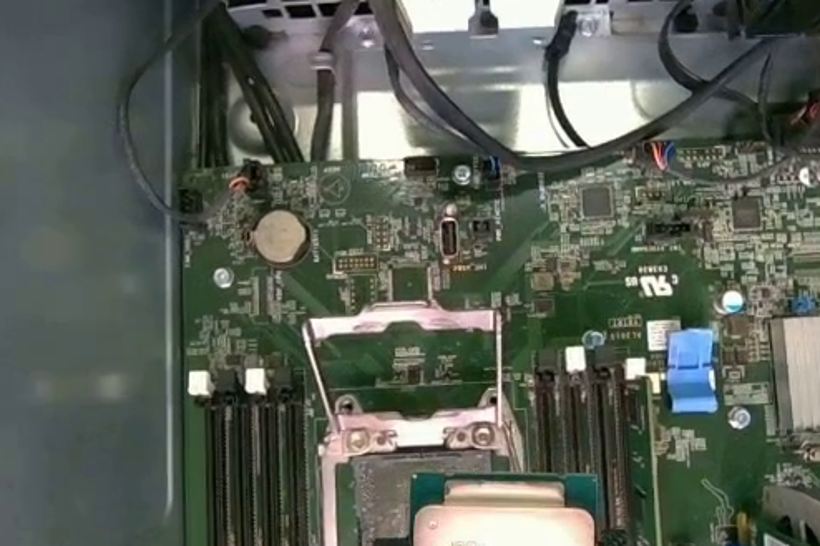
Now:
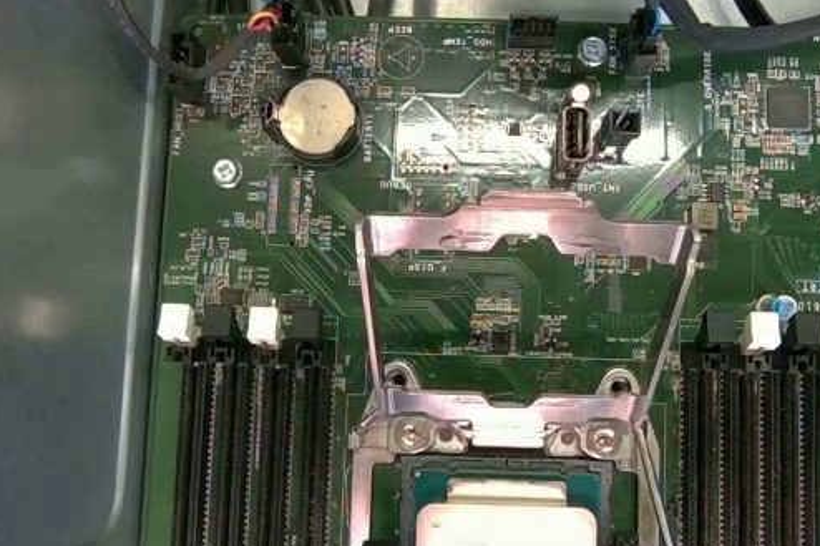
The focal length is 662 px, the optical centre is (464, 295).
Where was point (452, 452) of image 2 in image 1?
[386, 451]
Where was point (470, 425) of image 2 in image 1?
[395, 433]
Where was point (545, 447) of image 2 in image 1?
[446, 443]
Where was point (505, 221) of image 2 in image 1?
[389, 316]
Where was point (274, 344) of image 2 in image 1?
[263, 392]
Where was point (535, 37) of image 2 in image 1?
[422, 169]
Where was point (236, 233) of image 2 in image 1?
[233, 317]
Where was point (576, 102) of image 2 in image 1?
[448, 216]
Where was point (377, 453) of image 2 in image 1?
[337, 457]
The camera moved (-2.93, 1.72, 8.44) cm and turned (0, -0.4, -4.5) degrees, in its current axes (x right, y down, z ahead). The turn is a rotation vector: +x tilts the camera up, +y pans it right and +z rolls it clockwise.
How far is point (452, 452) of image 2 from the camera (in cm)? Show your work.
Match in image 1: (386, 451)
Lens distortion: small
Without the rotation = (386, 451) rotated by (0, 0.4, 4.5) degrees = (379, 444)
Disparity in x = 379 − 452 = -73 px
Pixels from centre = 379 − 464 = -85 px
Depth = (focal length × move right − pixels from centre × move ahead) / disparity = (662 × (-2.93) − (-85) × 8.44) / (-73) = (-1939.66 − (-717.4)) / (-73) = -1222.26 / (-73) = 16.7 cm
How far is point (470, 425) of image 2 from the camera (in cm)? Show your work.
Match in image 1: (395, 433)
Lens distortion: small
Without the rotation = (395, 433) rotated by (0, 0.4, 4.5) degrees = (389, 427)
Disparity in x = 389 − 470 = -81 px
Pixels from centre = 389 − 464 = -75 px
Depth = (focal length × move right − pixels from centre × move ahead) / disparity = (662 × (-2.93) − (-75) × 8.44) / (-81) = (-1939.66 − (-633)) / (-81) = -1306.66 / (-81) = 16.1 cm
